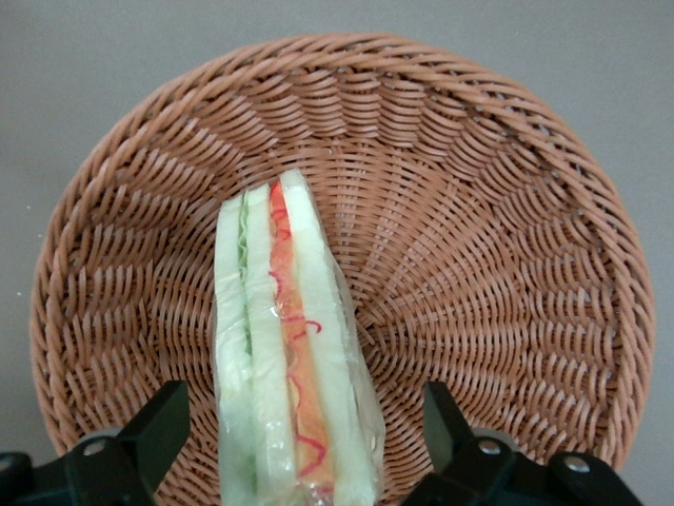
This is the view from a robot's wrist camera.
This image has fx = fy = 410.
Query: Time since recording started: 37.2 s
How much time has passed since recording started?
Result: 37.2 seconds
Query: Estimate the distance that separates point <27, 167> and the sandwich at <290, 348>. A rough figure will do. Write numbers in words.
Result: Twenty centimetres.
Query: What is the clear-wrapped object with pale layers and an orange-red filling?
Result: A wrapped sandwich
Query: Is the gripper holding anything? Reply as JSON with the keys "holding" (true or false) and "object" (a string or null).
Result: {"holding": false, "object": null}
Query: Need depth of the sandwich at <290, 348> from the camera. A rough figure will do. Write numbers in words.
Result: Fifteen centimetres.
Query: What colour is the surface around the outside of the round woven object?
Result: The surface is grey.
